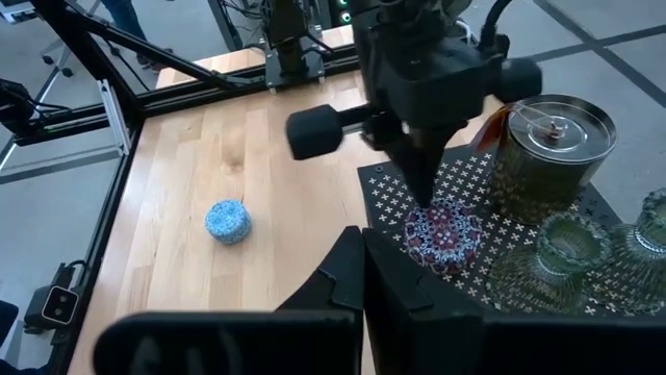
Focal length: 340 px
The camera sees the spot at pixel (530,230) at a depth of 309 mm.
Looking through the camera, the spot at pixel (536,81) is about 232 mm away.
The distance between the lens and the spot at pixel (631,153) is 1444 mm.
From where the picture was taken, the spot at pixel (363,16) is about 222 mm away.
